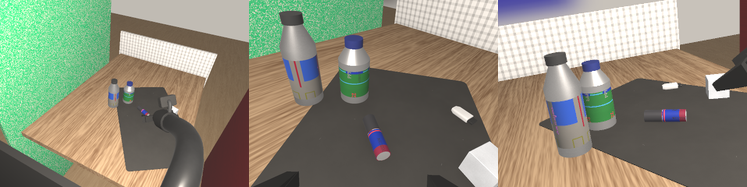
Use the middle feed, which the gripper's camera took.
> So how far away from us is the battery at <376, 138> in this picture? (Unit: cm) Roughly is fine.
Around 23 cm.
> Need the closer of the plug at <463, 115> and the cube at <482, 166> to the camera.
That's the cube.
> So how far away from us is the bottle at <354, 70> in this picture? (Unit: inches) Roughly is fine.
Somewhere near 11 in.
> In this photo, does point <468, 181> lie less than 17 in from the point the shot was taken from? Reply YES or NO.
YES
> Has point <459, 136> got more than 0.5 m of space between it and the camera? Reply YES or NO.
NO
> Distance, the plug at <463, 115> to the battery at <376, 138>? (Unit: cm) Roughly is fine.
Looks like 17 cm.
